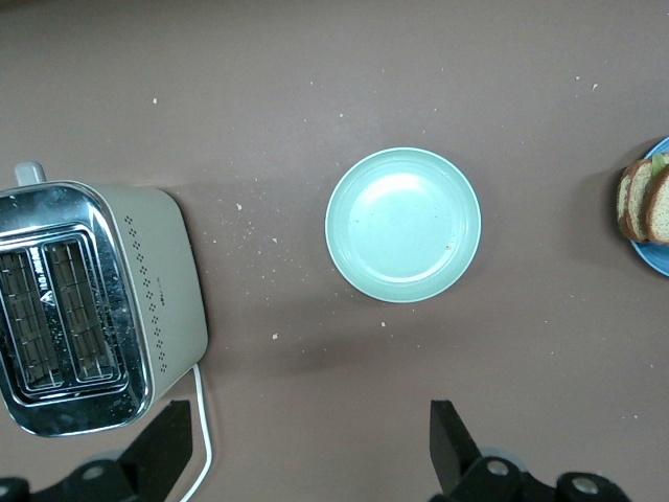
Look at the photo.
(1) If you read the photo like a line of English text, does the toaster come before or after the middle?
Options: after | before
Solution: before
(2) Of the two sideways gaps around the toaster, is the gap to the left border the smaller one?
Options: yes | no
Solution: yes
